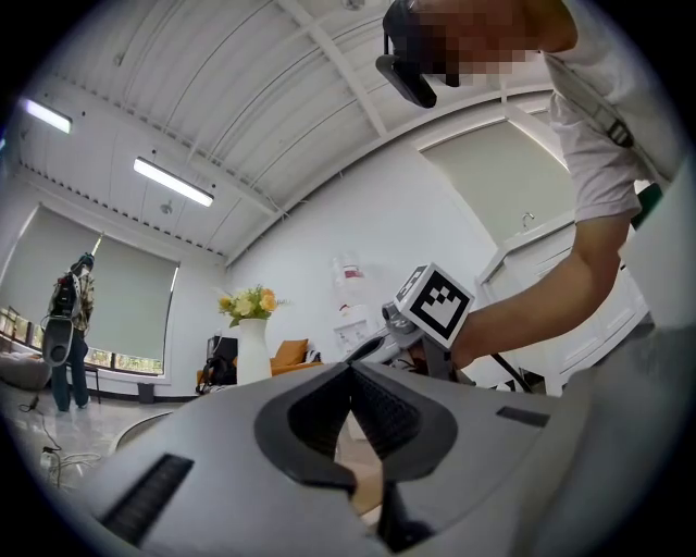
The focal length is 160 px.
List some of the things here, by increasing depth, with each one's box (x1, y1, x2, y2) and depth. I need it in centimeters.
white vase: [237, 319, 272, 385]; 35.6 cm
yellow flower bouquet: [219, 285, 287, 327]; 41.5 cm
black backpack: [196, 356, 237, 394]; 143.1 cm

